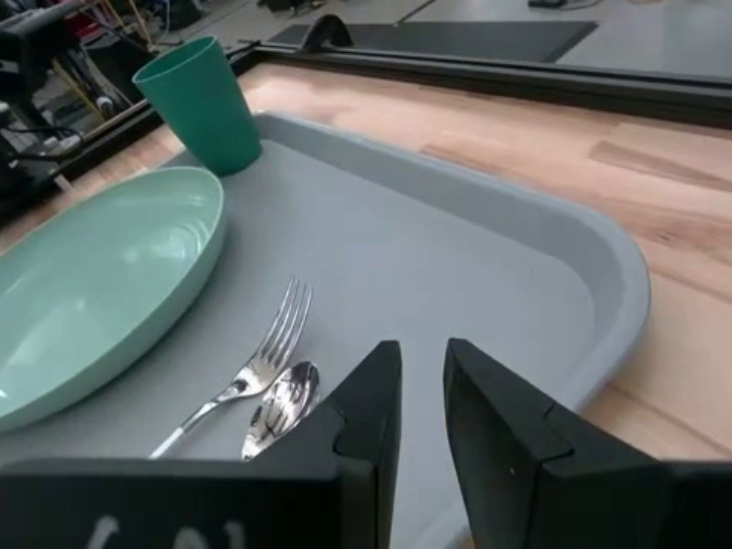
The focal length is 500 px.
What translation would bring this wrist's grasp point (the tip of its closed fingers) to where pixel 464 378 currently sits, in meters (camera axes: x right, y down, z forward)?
(0.004, -0.002, -0.024)

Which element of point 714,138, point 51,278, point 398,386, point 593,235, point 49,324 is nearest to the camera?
point 398,386

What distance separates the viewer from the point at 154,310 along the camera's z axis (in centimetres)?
27.9

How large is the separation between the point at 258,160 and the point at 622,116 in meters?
0.30

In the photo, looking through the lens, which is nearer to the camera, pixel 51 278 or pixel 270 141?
pixel 51 278

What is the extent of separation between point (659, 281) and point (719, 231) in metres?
0.04

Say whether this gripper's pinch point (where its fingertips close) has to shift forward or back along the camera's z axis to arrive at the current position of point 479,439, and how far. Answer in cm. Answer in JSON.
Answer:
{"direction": "back", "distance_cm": 3.0}

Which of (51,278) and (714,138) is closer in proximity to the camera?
(714,138)

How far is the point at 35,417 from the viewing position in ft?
0.88

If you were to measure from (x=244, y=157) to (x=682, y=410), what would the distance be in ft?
1.29

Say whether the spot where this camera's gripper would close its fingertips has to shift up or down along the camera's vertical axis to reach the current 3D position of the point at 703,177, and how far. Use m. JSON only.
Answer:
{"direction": "up", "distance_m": 0.071}

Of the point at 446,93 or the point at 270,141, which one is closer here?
the point at 446,93

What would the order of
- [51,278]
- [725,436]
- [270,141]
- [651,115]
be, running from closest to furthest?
[725,436] → [651,115] → [51,278] → [270,141]

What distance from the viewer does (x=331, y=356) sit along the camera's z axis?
25.7 cm

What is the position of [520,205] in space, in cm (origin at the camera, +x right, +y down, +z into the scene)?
(8.3, -3.7, 26.5)

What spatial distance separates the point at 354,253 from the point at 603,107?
7.70 inches

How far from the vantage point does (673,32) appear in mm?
2269

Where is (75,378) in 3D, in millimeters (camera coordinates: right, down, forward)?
(-154, 55, 264)

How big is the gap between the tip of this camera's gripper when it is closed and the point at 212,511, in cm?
7.7

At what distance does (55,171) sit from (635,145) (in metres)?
0.64

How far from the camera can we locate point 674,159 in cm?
27.6

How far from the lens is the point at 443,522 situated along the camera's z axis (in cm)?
15.8

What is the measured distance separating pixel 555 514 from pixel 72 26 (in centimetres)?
123.5

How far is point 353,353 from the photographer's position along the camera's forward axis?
25.4cm

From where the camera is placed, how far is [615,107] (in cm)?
32.5

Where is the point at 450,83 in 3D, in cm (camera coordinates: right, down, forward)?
(7.5, -16.9, 43.7)

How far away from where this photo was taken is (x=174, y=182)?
431 mm
